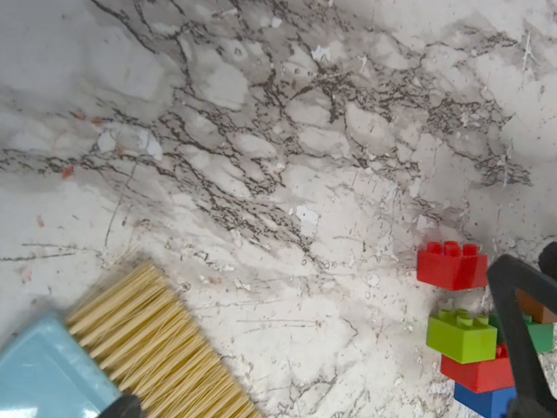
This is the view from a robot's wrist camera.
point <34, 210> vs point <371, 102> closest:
Point <34, 210>.
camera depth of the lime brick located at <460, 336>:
23.2 cm.
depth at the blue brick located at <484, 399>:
24.7 cm.
